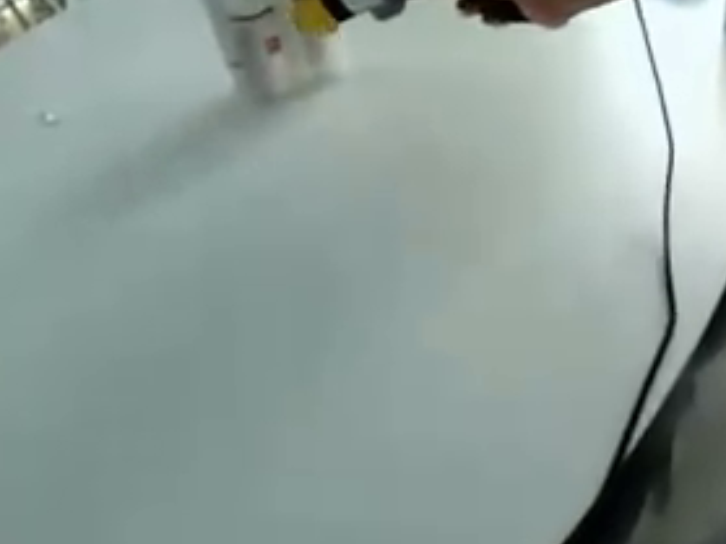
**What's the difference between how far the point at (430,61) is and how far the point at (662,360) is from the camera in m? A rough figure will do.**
Roughly 0.23 metres farther from the camera.

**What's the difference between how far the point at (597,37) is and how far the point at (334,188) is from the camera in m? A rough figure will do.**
Roughly 0.17 metres farther from the camera.

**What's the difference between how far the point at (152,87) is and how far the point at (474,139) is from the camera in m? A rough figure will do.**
Roughly 0.13 metres farther from the camera.

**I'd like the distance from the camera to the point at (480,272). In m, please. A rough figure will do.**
Roughly 0.29 metres.

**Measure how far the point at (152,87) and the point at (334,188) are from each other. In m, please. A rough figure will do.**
The distance is about 0.28 metres.

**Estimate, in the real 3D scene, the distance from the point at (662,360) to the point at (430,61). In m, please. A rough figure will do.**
Roughly 0.33 metres.

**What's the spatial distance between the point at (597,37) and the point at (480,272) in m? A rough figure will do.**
Close to 0.39 metres.

